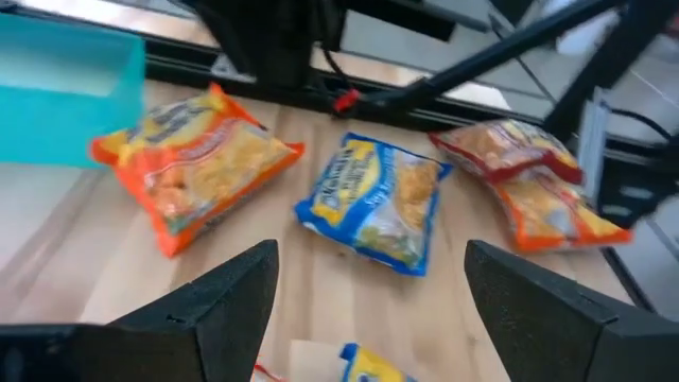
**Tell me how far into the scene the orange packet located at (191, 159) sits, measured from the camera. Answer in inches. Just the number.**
10.8

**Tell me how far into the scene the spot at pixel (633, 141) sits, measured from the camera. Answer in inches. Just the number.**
20.0

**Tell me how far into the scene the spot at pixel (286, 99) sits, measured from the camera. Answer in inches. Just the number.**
16.2

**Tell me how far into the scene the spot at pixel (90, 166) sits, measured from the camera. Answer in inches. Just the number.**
11.3

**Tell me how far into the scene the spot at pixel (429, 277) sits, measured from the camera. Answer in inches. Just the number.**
11.4

